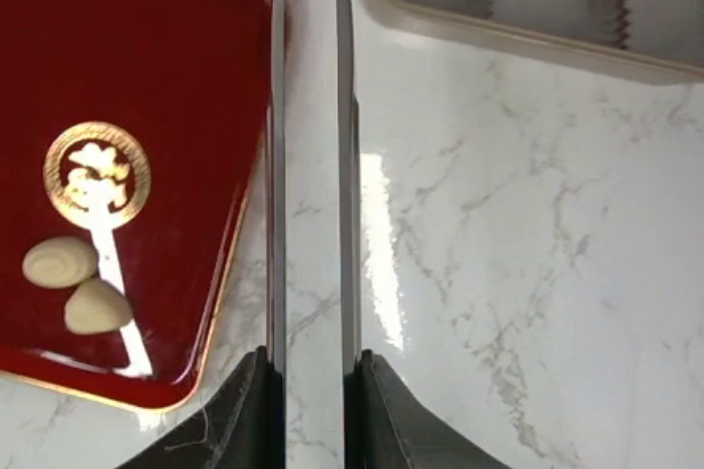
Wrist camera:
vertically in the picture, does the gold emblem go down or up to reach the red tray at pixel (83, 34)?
up
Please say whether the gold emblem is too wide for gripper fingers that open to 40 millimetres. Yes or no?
Yes
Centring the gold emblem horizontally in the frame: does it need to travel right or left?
right
